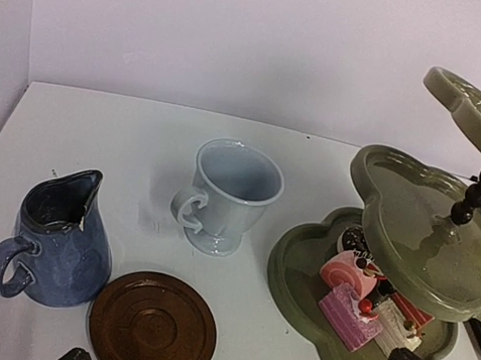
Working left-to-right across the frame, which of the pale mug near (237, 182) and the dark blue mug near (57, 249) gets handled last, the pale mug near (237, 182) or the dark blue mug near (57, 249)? The pale mug.
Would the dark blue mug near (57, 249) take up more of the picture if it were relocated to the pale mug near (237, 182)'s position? No.
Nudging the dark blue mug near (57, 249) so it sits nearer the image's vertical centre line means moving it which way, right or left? Right.
